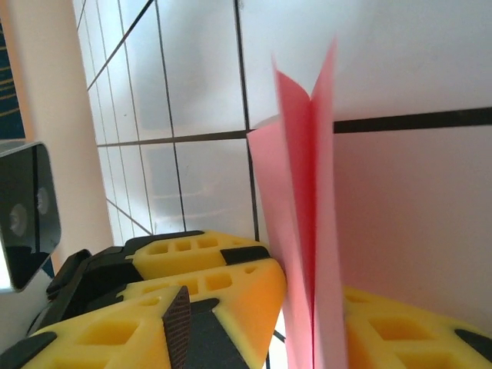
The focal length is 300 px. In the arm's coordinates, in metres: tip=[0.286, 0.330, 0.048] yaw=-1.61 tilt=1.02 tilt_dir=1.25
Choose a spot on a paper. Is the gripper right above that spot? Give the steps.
Paper: at (290, 149)
Where the gripper would land: (309, 277)
Error right in the picture ≈ -0.009 m
Error up in the picture ≈ 0.044 m
Picture right, in the arm's axes = (cos(yaw), sin(yaw)) = (cos(-1.61), sin(-1.61)) = (-0.039, -0.999)
Picture up, in the arm's axes = (-sin(yaw), cos(yaw)) = (0.999, -0.039)
Move = error right * picture right + error up * picture up = -0.009 * (-0.039, -0.999) + 0.044 * (0.999, -0.039) = (0.044, 0.007) m
Target = tip + move = (0.286, 0.330) + (0.044, 0.007) = (0.330, 0.337) m
Length of the move = sqrt(0.044^2 + 0.007^2) = 0.045 m
Lined up (within 0.02 m)? 0.045 >= 0.02, so no
